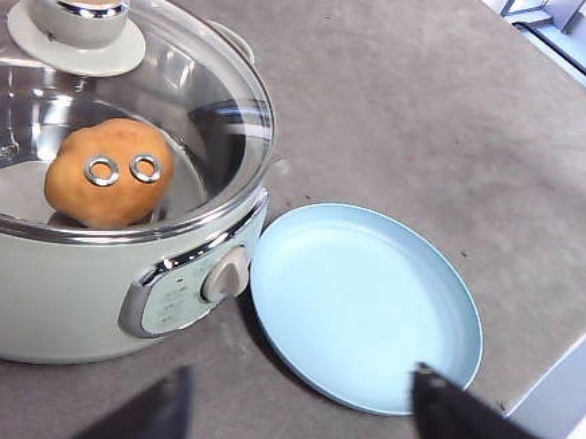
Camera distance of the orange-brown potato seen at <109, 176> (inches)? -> 14.3 in
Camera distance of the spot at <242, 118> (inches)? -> 16.2 in
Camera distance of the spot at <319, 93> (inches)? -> 27.4 in
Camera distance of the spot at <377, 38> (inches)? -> 32.8 in
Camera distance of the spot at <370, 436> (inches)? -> 16.6 in
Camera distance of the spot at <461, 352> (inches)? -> 19.1 in
